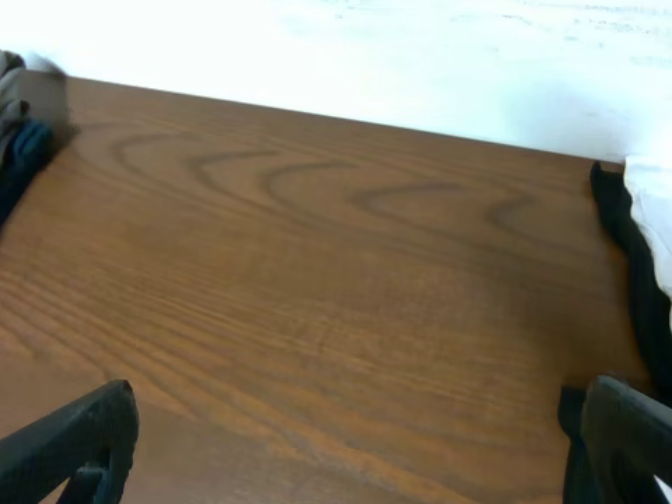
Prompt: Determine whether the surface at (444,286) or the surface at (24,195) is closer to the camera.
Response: Of the surface at (444,286) and the surface at (24,195), nearest the camera position is the surface at (444,286).

